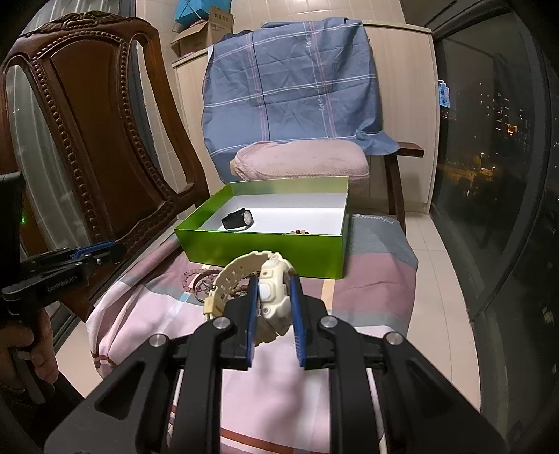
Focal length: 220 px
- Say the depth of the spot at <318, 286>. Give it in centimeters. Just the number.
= 27.7
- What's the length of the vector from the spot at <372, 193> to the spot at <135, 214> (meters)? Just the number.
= 1.193
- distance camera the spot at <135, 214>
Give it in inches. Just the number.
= 12.9
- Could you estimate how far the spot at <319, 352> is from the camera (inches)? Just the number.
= 2.6
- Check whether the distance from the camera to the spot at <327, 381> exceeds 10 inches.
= Nope
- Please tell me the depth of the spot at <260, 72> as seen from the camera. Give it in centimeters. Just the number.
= 91.6
